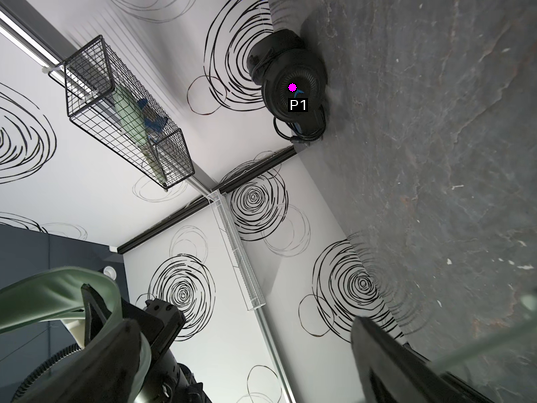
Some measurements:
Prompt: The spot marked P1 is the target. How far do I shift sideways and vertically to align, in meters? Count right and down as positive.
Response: (0.078, -0.077)

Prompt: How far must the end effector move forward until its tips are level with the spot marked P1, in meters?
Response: 0.317

